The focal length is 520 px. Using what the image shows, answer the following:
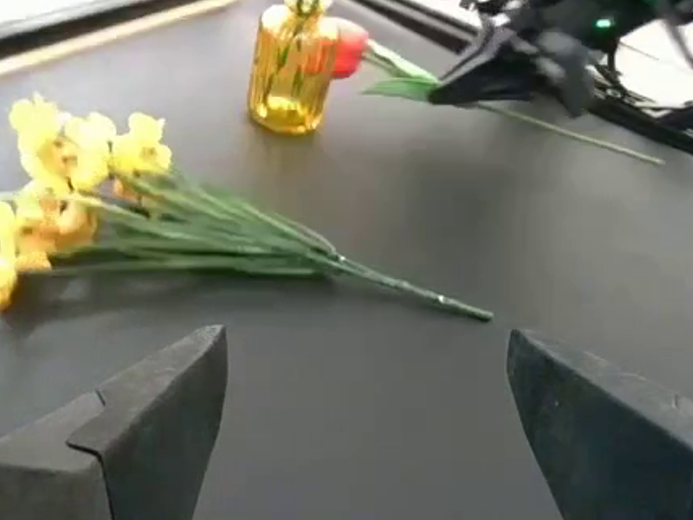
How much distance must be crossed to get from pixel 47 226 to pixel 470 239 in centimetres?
26.9

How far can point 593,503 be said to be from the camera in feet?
0.26

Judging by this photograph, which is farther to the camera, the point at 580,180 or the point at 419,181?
the point at 580,180

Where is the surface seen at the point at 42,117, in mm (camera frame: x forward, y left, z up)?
(286, 170, 80)

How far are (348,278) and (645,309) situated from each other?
217mm

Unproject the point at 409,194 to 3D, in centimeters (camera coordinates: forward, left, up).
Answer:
(40.0, -4.7, 5.0)

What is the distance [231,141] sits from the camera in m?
0.39

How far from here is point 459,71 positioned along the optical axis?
42.7 centimetres

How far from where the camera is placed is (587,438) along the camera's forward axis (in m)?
0.08

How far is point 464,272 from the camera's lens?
35.2 cm

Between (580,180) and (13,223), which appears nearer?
(13,223)

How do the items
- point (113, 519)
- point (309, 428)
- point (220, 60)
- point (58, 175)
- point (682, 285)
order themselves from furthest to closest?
point (220, 60), point (682, 285), point (58, 175), point (309, 428), point (113, 519)

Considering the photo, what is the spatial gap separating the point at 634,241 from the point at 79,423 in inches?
17.96

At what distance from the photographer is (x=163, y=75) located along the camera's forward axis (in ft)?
1.43

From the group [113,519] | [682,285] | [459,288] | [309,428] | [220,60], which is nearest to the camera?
[113,519]

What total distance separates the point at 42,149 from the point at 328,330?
18.4cm

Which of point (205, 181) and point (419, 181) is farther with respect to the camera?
point (419, 181)

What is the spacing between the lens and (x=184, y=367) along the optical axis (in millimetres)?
81

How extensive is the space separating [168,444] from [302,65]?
35.5cm

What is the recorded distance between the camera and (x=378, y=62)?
0.56m

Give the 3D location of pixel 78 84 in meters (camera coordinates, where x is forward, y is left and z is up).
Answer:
(0.395, 0.207, 0.136)

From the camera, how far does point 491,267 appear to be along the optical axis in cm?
36.2

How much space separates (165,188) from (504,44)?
10.74 inches
